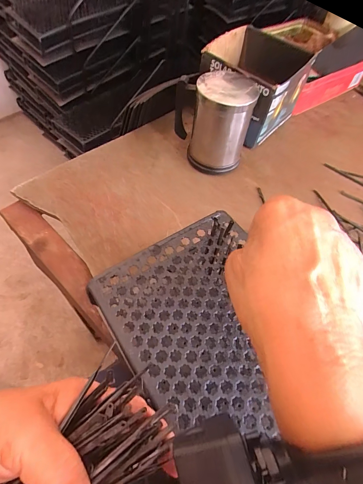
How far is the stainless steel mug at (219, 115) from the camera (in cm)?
41.0
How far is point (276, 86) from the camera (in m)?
0.411
